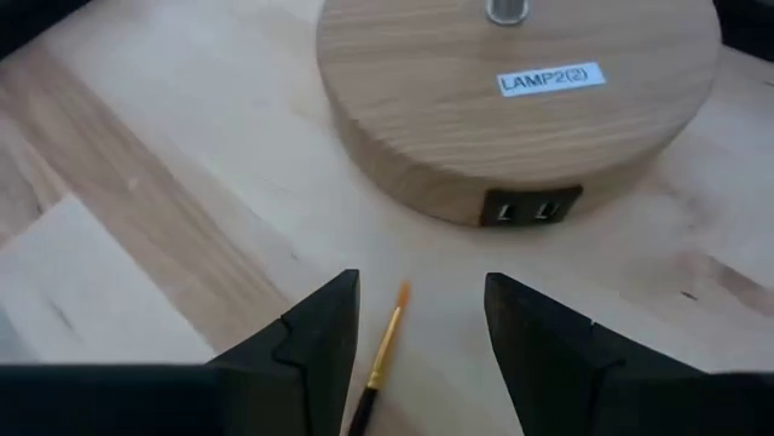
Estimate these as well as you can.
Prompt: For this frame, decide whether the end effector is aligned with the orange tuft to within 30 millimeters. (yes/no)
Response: yes

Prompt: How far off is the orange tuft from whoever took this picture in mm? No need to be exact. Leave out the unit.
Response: 131

